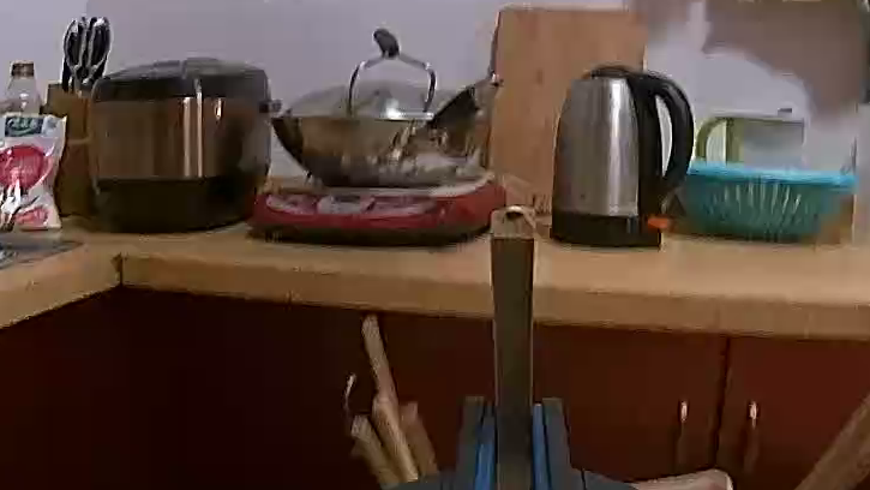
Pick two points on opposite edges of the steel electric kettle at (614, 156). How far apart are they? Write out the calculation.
Actual span: about 17.9 cm
Opposite edges: (555, 151), (690, 164)
Apparent span = sqrt((690 - 555)^2 + (164 - 151)^2) = 136 px
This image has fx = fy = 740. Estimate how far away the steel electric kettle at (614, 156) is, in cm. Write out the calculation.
Distance from the camera = focal length * actual span / apparent span = 740 * 17.9 / 136 = 97.4 cm
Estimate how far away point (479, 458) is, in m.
0.103
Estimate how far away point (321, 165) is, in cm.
97.9
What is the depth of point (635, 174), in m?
0.926
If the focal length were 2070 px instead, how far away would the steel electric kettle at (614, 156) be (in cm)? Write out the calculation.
Distance from the camera = focal length * actual span / apparent span = 2070 * 17.9 / 136 = 272.4 cm
